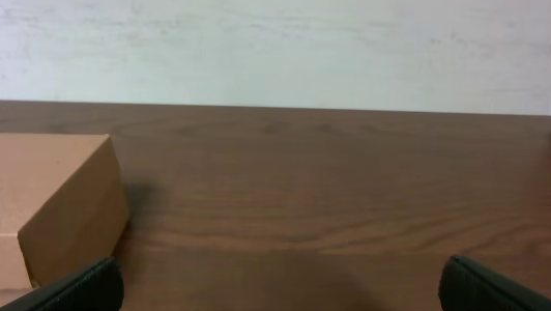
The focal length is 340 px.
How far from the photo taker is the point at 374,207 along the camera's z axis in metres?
0.386

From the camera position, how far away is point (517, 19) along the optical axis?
21.46 inches

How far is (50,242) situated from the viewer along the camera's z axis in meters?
0.219

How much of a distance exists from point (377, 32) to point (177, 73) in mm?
347

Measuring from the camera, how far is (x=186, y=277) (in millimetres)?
296

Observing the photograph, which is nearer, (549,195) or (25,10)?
(549,195)

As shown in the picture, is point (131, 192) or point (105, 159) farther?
point (131, 192)

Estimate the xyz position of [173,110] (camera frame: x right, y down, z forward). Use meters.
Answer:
(-0.180, -0.079, 0.596)

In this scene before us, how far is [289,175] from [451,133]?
307 millimetres

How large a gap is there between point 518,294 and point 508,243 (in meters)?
0.343

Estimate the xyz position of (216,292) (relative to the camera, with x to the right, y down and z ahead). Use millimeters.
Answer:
(-49, 116, 283)

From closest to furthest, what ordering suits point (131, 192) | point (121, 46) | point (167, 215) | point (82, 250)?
1. point (82, 250)
2. point (167, 215)
3. point (131, 192)
4. point (121, 46)

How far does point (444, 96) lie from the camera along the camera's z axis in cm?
61.4

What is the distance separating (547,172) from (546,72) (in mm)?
237

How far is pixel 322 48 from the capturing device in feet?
1.866

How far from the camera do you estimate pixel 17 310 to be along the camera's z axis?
2.50 inches

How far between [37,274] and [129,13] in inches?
17.97

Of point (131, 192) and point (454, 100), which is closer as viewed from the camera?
point (131, 192)

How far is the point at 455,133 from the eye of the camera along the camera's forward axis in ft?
1.830

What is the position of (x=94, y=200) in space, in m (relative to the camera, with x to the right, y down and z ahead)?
(-0.150, 0.037, 0.279)

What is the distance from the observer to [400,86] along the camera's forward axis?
0.604m

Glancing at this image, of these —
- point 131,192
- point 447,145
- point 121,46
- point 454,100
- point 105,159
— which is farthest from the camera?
point 454,100

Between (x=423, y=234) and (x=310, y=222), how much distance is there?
0.390ft
